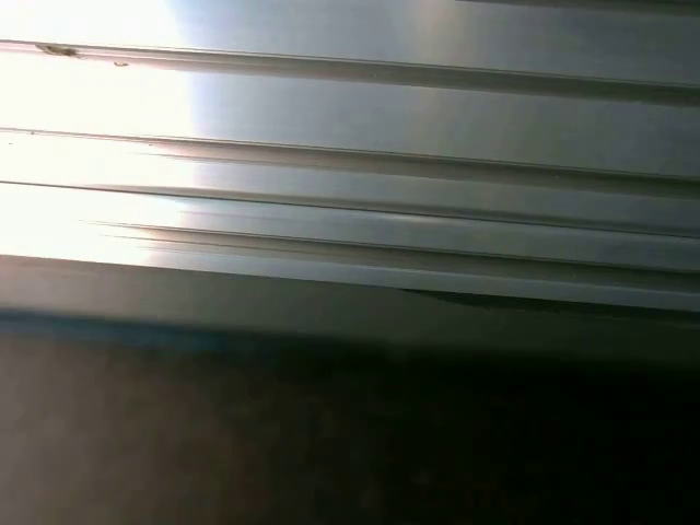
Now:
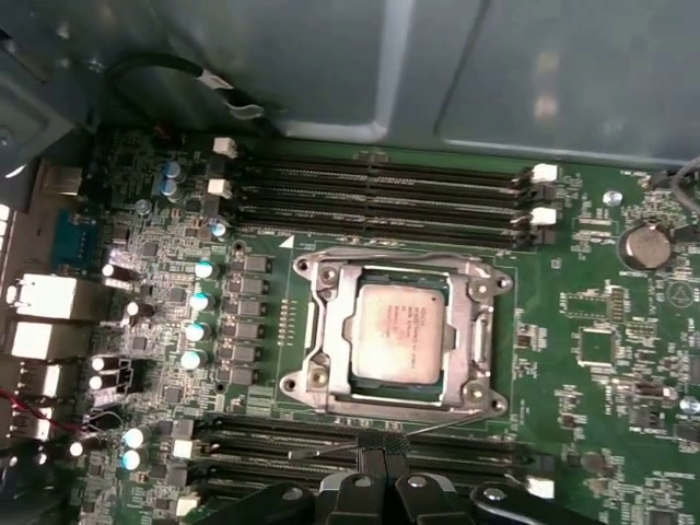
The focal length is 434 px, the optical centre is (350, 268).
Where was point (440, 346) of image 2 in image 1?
out of view
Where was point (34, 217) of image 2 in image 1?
out of view
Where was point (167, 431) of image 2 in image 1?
out of view
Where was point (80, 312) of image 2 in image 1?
out of view
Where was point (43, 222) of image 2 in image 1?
out of view
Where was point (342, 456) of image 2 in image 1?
out of view
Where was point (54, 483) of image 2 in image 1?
out of view
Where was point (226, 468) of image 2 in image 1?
out of view
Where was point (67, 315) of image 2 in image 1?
out of view
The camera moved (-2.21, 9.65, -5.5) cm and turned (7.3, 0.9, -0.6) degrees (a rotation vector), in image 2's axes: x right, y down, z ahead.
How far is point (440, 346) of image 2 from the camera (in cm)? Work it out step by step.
Same point in image 1: out of view, so can't triangulate
Estimated depth ≈ 19.2 cm
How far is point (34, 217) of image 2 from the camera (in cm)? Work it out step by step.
Same point in image 1: out of view, so can't triangulate
Estimated depth ≈ 18.4 cm
